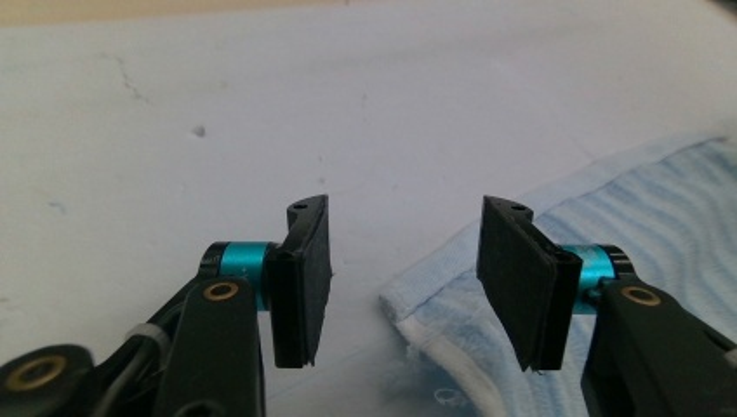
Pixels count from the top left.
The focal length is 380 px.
<question>Which is nearest the camera out of pixel (694, 127) and pixel (266, 103)? Answer in a sentence.</question>
<answer>Between pixel (694, 127) and pixel (266, 103), the one closer to the camera is pixel (266, 103).</answer>
<question>I want to know how far pixel (37, 113) is from the camera. Give it in m. Answer in a sentence.</question>
<answer>Measured from the camera, pixel (37, 113) is 0.153 m away.</answer>
<question>How far off is pixel (581, 209) from whoever took this picture, in m? Answer in a sentence.</question>
<answer>Pixel (581, 209) sits 0.184 m from the camera.</answer>
<question>distance from camera to pixel (411, 365), in m? Answer in a sentence.</question>
<answer>The distance from the camera to pixel (411, 365) is 0.125 m.</answer>
<question>For this image, is pixel (96, 317) less than 0.09 m away from the camera?</question>
<answer>nope</answer>
<question>Length of the straight line joining pixel (694, 127) and pixel (37, 113), in m? Answer in a sentence.</question>
<answer>Measured in 3D, the distance from pixel (694, 127) to pixel (37, 113) is 0.377 m.</answer>
